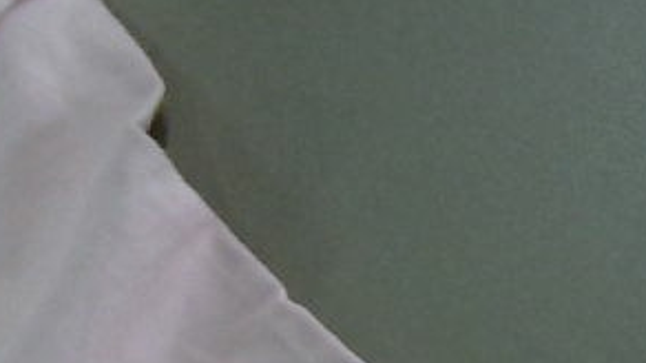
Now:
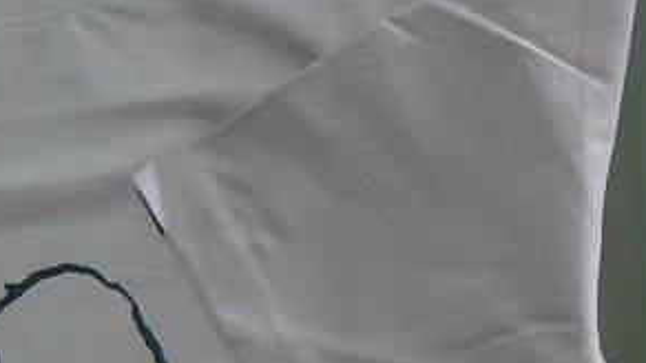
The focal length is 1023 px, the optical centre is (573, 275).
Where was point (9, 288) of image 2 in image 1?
out of view
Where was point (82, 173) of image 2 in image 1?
out of view
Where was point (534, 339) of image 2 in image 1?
out of view
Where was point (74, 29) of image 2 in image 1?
out of view
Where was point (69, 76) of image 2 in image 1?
out of view
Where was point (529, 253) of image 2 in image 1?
out of view
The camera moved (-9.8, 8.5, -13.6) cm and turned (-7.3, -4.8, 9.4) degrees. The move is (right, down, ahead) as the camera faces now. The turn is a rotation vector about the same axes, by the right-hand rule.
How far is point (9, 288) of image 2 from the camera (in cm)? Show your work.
Match in image 1: out of view, so can't triangulate
Estimated depth ≈ 34.4 cm
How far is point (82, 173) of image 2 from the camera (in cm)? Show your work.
Match in image 1: out of view, so can't triangulate
Estimated depth ≈ 34.3 cm
